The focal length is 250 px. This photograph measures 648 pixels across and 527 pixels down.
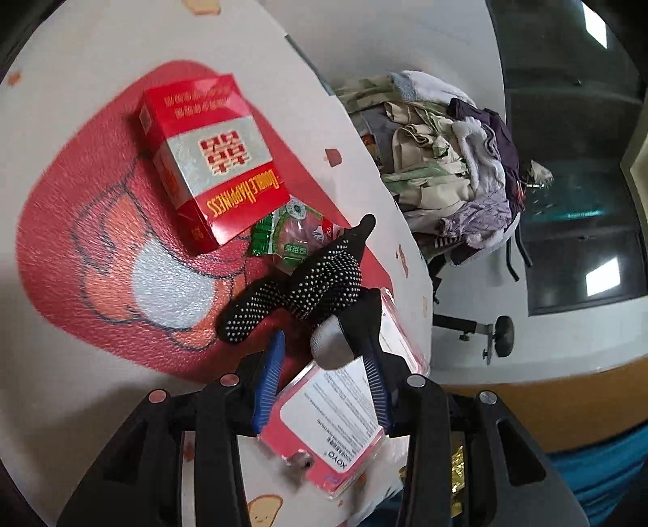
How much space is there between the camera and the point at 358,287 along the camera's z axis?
15.4 cm

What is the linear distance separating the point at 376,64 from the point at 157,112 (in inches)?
37.91

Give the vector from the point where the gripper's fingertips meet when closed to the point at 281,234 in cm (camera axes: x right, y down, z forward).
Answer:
(-2.5, -5.6, 2.1)

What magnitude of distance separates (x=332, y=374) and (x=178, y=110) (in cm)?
18.8

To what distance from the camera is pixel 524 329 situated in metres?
1.044

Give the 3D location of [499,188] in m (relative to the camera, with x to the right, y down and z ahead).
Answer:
(0.589, -0.270, 0.646)

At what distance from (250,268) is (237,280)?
0.040ft

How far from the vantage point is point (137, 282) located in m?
0.088

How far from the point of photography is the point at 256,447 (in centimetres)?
12.8

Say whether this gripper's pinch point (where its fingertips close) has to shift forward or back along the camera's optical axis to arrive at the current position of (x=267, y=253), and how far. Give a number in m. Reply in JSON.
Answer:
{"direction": "forward", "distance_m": 0.029}

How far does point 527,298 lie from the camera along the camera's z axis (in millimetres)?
1078

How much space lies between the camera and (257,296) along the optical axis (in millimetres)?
140

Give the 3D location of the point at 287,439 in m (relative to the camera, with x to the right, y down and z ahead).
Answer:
(-0.022, 0.107, 0.130)

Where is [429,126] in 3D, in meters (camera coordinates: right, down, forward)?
(0.333, -0.442, 0.628)

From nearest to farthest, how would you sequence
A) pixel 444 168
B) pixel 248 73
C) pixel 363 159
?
1. pixel 248 73
2. pixel 363 159
3. pixel 444 168

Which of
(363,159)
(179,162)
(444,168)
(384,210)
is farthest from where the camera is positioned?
(444,168)

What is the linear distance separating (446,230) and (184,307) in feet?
2.460

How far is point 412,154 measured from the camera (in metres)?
0.631

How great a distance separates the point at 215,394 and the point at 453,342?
146.0cm

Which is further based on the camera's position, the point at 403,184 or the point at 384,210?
the point at 403,184

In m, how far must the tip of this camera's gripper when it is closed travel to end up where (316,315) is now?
0.023

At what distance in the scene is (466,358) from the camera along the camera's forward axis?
3.854 ft

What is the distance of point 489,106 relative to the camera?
2.431 feet

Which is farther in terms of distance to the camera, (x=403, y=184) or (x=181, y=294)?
(x=403, y=184)

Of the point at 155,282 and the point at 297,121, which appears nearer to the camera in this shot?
the point at 155,282

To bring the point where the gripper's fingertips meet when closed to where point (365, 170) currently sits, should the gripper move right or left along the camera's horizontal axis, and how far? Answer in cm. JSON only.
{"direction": "right", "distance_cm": 6.1}

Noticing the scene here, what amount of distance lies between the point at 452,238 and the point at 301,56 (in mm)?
784
